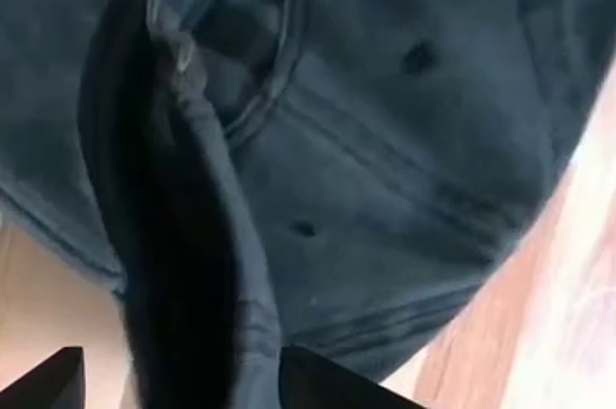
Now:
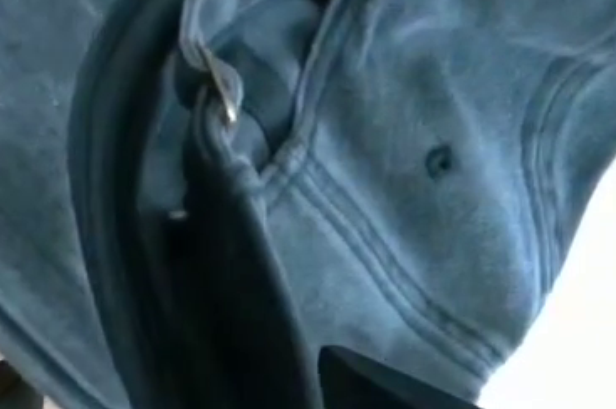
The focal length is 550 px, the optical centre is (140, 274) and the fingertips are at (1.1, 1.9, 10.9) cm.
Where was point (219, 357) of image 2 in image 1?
[211, 241]
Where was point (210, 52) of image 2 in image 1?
[175, 25]
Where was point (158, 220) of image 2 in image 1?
[158, 153]
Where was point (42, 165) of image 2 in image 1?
[59, 130]
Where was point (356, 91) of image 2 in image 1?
[331, 19]
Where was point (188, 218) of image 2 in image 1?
[177, 147]
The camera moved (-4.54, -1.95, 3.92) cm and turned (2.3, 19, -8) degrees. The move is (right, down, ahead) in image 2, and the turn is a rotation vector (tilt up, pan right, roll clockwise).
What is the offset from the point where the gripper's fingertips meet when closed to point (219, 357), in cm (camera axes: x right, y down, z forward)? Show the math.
Same point in image 1: (211, 241)
Lens distortion: small
With the camera's turn undone = (211, 241) rotated by (-2.3, -19, 8) degrees = (30, 260)
Shift in x = 30 - 219 = -189 px
Pixels from centre = 30 - 140 = -110 px
Depth = (focal length · move right - pixels from centre · move ahead) / shift = (550 · (-4.54) - (-110) · 3.92) / (-189) = (-2497 - (-431.2)) / (-189) = -2065.8 / (-189) = 10.9 cm
Right of the camera = (x - centre x) · depth / focal length = (219 - 140) · 10.9 / 550 = 1.6 cm
Down from the camera = (y - centre y) · depth / focal length = (357 - 274) · 10.9 / 550 = 1.6 cm
From the fingertips = (right, down, depth) - fingertips = (1.6, 1.6, 10.9) - (1.1, 1.9, 10.9) = (0.5, -0.3, 0.0) cm
If I closed now, would that point be between the fingertips? yes
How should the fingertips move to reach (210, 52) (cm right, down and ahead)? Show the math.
Same point in image 1: (175, 25)
Lens distortion: small
With the camera's turn undone = (175, 25) rotated by (-2.3, -19, 8) degrees = (24, 40)
Shift in x = 24 - 210 = -186 px
Pixels from centre = 24 - 140 = -116 px
Depth = (focal length · move right - pixels from centre · move ahead) / shift = (550 · (-4.54) - (-116) · 3.92) / (-186) = (-2497 - (-454.72)) / (-186) = -2042.28 / (-186) = 11.0 cm
Right of the camera = (x - centre x) · depth / focal length = (210 - 140) · 11.0 / 550 = 1.4 cm
Down from the camera = (y - centre y) · depth / focal length = (52 - 274) · 11.0 / 550 = -4.4 cm
From the fingertips = (right, down, depth) - fingertips = (1.4, -4.4, 11.0) - (1.1, 1.9, 10.9) = (0.3, -6.3, 0.1) cm
If I closed now, would that point be between the fingertips? no
